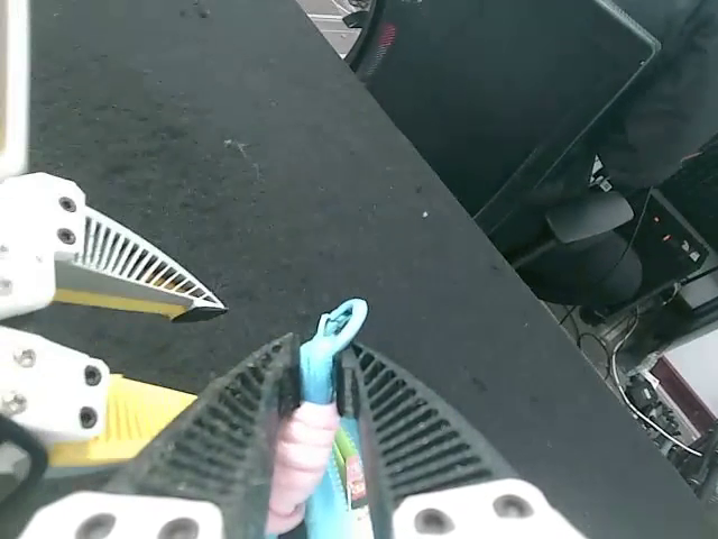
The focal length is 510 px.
nearer of the spot at column 665, row 472 and the spot at column 131, row 428 - the spot at column 131, row 428
camera range to the spot at column 307, row 237 - 398 mm
the spot at column 435, row 403 depth from viewpoint - 104 mm
depth order the spot at column 251, row 474 vs the spot at column 598, row 400 - farther - the spot at column 598, row 400
the spot at column 183, row 361 z-depth - 306 mm
Euclidean the spot at column 251, row 474–the spot at column 131, row 428 - 66 mm
